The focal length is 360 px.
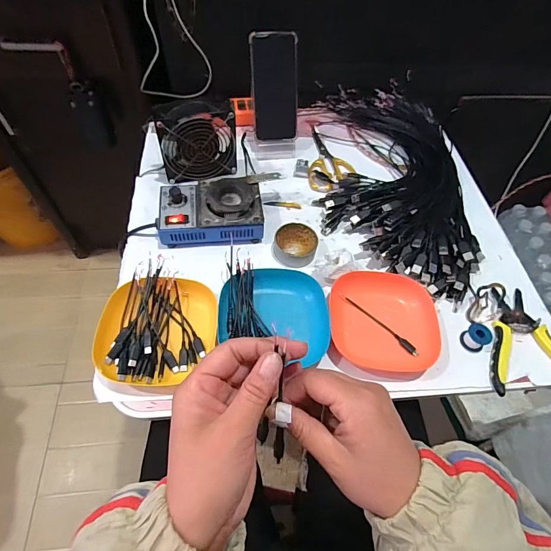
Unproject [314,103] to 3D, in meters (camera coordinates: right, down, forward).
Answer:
(0.078, -0.345, 0.726)

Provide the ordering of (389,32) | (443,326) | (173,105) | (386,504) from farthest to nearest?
(389,32) > (173,105) > (443,326) > (386,504)

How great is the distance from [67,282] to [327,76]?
0.883 meters

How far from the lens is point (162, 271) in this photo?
47.2cm

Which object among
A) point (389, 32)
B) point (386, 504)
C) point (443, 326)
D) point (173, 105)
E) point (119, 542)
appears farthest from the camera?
point (389, 32)

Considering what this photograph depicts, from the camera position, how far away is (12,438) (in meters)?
0.843

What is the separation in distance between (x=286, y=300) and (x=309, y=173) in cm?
25.9

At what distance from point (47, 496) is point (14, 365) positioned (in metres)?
0.342

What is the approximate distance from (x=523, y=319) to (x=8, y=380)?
1118 millimetres

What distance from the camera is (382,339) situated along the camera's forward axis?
476 millimetres

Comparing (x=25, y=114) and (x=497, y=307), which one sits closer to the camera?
(x=497, y=307)

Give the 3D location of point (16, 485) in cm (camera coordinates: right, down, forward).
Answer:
(-57.2, 46.3, 79.8)

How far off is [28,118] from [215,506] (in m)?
0.870

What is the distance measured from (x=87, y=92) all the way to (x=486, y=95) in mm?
778

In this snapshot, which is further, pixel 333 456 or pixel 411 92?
pixel 411 92

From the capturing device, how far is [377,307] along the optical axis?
49.4 centimetres

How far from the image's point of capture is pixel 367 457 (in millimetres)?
235

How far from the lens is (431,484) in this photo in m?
0.234

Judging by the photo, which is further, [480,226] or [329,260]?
[480,226]

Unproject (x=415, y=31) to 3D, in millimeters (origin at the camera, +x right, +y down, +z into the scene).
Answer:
(263, -457, 678)

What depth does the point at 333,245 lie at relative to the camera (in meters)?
0.559

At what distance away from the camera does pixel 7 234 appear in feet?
3.471

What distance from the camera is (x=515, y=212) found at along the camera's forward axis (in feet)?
3.391
